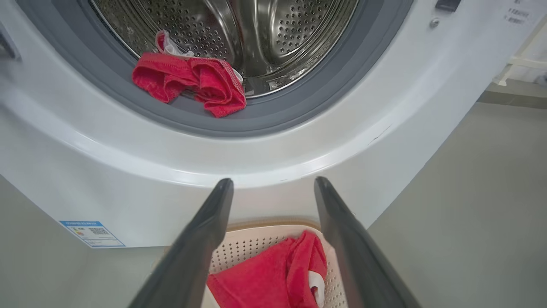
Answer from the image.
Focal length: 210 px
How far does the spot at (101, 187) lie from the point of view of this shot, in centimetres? 28.1
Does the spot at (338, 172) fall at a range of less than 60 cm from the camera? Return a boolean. true
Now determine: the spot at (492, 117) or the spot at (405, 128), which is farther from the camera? spot at (492, 117)
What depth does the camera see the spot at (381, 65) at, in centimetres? 22.0
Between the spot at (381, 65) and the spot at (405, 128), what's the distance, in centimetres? 9.0
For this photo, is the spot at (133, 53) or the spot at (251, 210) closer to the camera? spot at (133, 53)
